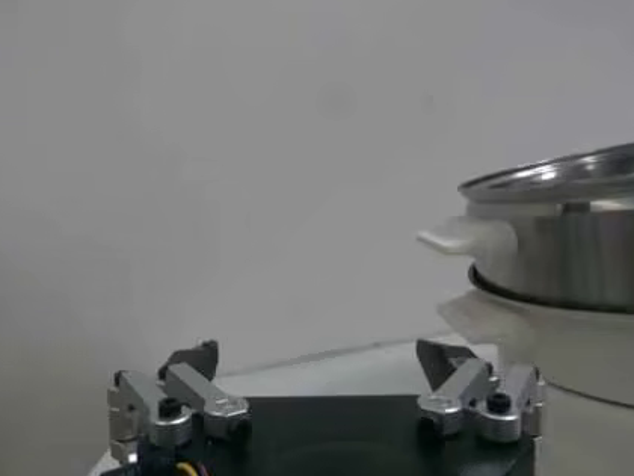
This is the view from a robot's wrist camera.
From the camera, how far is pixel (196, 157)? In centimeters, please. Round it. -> ~67 centimeters
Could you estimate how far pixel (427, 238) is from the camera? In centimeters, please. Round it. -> ~35 centimeters
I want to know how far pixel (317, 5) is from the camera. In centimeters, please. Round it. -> ~64 centimeters
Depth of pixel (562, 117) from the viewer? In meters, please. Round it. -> ~0.67 meters
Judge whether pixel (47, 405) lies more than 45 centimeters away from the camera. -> yes
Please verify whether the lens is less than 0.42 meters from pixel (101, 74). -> no
